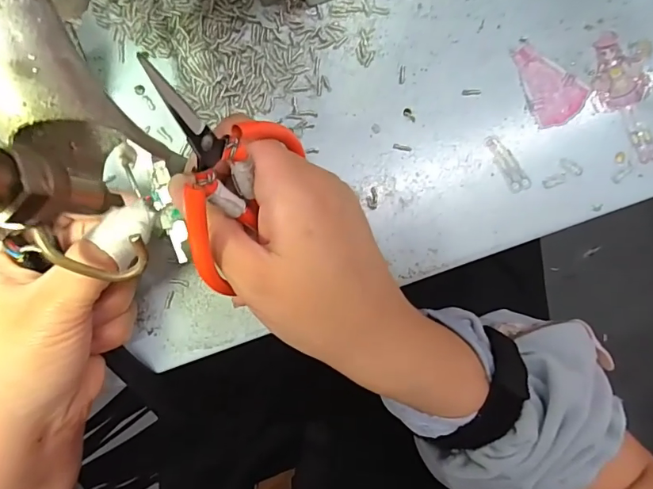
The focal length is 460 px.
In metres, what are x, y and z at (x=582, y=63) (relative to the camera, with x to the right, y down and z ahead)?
(0.129, -0.092, 0.231)

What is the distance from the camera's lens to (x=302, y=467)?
1.124ft

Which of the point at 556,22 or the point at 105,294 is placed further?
the point at 556,22

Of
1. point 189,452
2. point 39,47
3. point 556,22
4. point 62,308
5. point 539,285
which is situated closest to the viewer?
point 39,47

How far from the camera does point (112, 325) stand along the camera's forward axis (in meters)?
0.210

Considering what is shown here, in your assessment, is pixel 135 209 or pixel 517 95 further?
pixel 517 95

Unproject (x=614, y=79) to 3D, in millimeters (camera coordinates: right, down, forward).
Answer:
(145, -83, 230)

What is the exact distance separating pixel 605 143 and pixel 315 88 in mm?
151

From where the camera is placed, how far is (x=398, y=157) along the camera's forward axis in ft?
0.774

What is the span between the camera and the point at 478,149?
23.4 cm

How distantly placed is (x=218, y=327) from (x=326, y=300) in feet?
0.291

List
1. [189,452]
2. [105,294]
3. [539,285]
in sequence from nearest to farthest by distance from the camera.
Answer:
[105,294] → [189,452] → [539,285]

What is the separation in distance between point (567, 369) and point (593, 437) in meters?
0.032

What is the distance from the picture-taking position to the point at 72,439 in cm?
20.4

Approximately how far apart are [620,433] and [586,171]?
131 mm

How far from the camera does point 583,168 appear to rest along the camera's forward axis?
0.231 metres

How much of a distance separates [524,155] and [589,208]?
42mm

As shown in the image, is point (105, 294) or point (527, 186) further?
point (527, 186)

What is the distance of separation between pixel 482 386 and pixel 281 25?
0.204m

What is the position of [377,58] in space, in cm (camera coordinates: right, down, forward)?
(2.6, -9.5, 23.6)

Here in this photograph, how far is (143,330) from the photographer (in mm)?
241

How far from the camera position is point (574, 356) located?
0.236 m

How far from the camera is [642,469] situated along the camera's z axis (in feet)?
0.827
